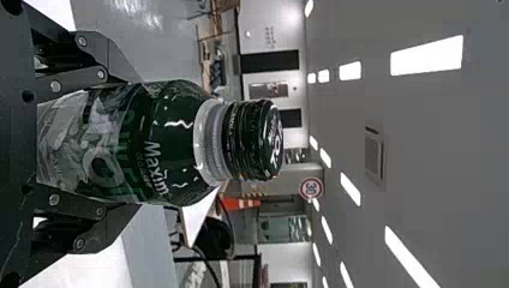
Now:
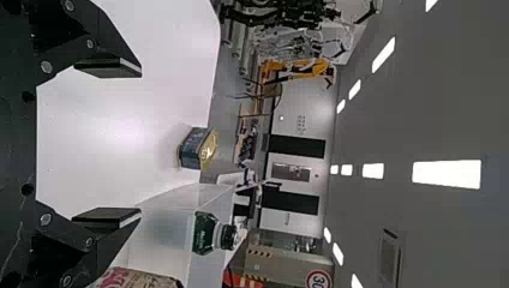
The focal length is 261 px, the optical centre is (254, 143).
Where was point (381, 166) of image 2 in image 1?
[357, 64]
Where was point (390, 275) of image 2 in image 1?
[375, 168]
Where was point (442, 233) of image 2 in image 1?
[422, 120]
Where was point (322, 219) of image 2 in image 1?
[306, 129]
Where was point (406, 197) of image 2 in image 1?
[385, 92]
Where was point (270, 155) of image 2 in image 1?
[244, 77]
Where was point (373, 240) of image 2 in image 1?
[357, 139]
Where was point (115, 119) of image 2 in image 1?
out of view
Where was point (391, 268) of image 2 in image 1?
[376, 161]
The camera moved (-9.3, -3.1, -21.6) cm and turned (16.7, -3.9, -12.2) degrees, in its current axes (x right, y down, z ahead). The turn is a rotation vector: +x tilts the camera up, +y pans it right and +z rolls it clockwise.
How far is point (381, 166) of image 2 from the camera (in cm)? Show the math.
Same point in image 1: (357, 64)
Lens distortion: small
Corrected for the turn = (357, 64) rotated by (-16.7, 3.9, 12.2) degrees = (381, 166)
Disparity in x = 381 − 381 = 0 px, too small to triangulate
Depth ≈ 495.7 cm
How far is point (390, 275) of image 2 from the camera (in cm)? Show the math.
Same point in image 1: (375, 168)
Lens distortion: small
Corrected for the turn = (375, 168) rotated by (-16.7, 3.9, 12.2) degrees = (392, 283)
Disparity in y = 283 − 275 = 8 px, too small to triangulate
Depth ≈ 384.5 cm
